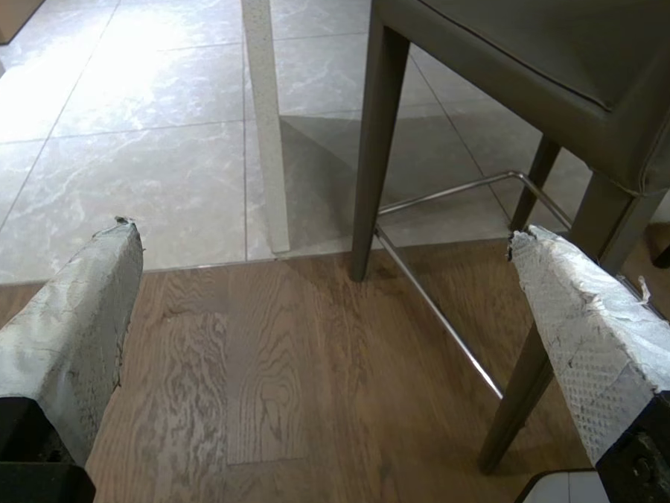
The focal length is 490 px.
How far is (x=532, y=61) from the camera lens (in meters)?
0.43

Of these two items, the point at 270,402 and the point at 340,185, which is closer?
the point at 270,402

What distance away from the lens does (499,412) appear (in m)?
0.65

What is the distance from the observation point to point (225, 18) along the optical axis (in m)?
2.01

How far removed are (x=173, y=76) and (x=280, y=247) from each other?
3.181 feet

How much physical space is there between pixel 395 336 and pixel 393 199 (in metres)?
0.40

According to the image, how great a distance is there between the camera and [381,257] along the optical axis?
1.05 meters

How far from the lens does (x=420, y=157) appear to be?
1.31m

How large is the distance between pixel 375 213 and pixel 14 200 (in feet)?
3.09

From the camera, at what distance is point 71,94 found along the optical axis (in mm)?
1561

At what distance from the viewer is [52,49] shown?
180.6cm

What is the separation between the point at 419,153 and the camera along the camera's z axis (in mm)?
1324

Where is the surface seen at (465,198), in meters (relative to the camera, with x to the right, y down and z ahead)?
(0.306, -0.126, 1.185)

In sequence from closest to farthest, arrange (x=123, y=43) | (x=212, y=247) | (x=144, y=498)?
1. (x=144, y=498)
2. (x=212, y=247)
3. (x=123, y=43)

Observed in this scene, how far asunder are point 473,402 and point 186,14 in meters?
1.99

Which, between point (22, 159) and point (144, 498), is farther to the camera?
point (22, 159)

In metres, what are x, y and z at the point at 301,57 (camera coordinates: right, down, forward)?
(-0.126, -0.702, 1.753)
